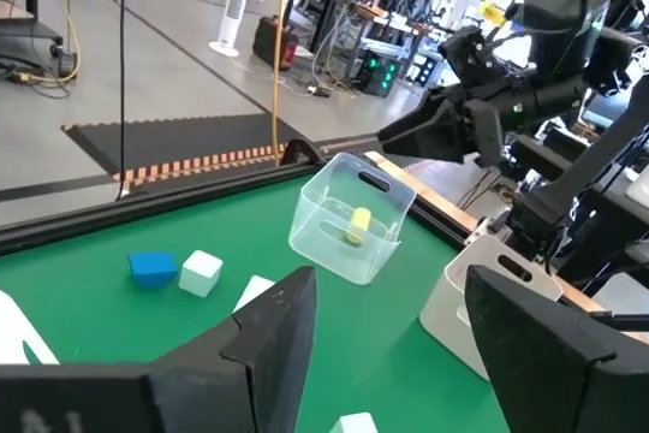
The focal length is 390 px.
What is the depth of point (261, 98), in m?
3.275
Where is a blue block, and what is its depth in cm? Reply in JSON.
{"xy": [152, 265], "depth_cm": 37.9}
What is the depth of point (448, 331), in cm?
46.6
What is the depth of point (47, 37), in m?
2.384
